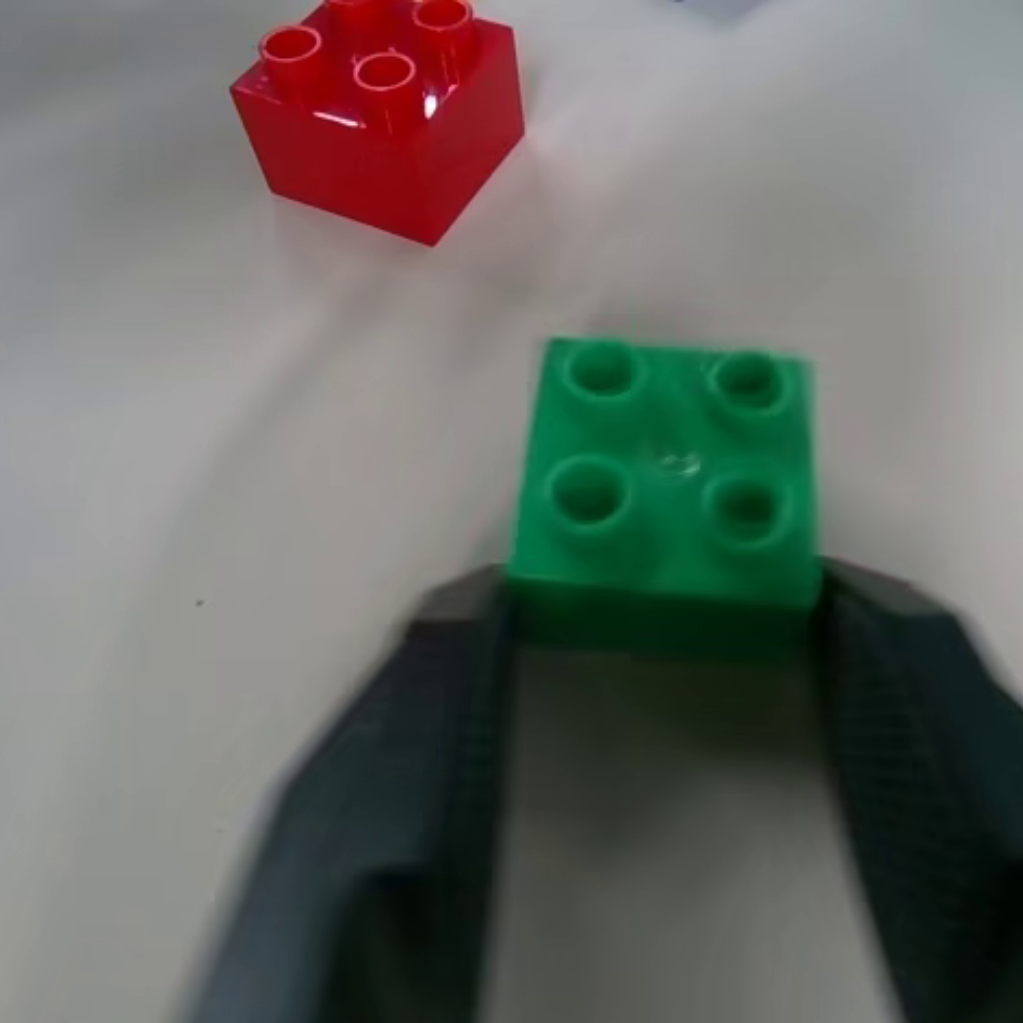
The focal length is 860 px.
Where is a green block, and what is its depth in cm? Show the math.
Position in the image: (668, 501)
Edges: (657, 650), (682, 348)
Size in the image = √((682 - 657)² + (650 - 348)²) = 303 px
Real size ≈ 3.3 cm
Depth = focal length × real size / size in the image = 860 × 3.3 / 303 = 9.4 cm
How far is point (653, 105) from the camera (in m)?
0.148
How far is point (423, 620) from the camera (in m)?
0.076
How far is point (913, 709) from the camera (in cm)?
6.7
